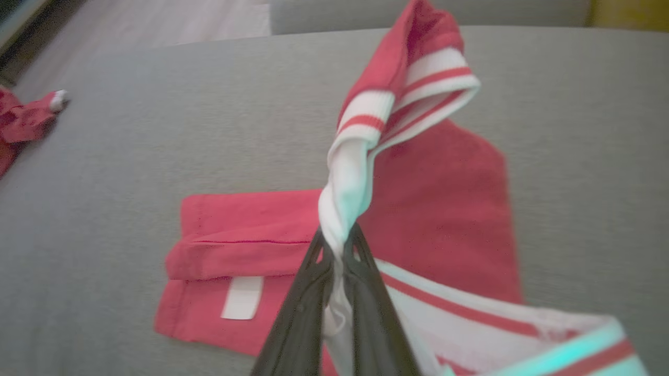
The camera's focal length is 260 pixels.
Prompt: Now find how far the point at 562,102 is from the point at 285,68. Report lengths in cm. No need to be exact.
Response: 29 cm

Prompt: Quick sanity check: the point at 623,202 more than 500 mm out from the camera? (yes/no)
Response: no

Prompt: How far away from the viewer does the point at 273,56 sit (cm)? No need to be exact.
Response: 33 cm

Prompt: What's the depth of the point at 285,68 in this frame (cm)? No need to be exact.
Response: 31 cm

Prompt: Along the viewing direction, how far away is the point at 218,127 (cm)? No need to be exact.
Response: 29 cm

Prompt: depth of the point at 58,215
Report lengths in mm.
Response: 295 mm

